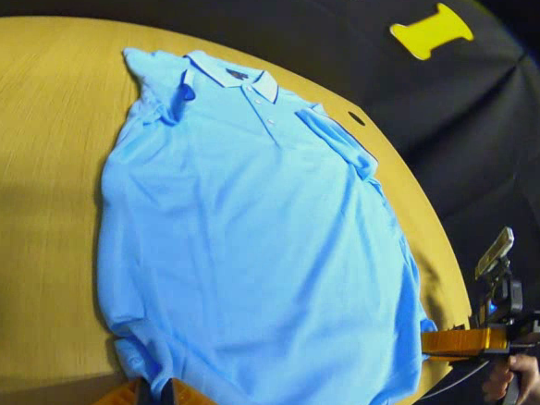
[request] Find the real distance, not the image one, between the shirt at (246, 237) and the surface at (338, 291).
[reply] It comes to 0.101 meters.
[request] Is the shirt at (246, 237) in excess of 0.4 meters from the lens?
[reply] No.
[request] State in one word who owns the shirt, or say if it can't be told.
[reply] Unknown
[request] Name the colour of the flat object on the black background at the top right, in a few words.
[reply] Bright yellow
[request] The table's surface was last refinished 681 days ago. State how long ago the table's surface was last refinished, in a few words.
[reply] 681 days ago
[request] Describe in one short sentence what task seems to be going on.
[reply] A garment is being spread out or folded on a table with grippers.
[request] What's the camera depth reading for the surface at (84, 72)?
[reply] The camera is 0.269 meters from the surface at (84, 72).
